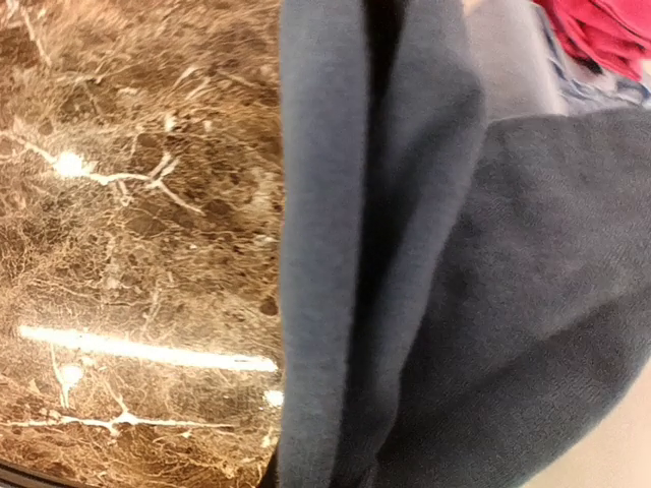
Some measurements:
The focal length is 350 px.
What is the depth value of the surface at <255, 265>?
276 mm
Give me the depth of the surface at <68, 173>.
231 mm
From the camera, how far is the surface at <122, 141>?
238 mm
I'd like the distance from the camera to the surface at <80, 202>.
237 mm
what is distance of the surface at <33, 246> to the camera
230 mm
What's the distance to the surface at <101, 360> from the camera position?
256 mm
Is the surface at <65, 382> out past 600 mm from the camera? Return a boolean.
false
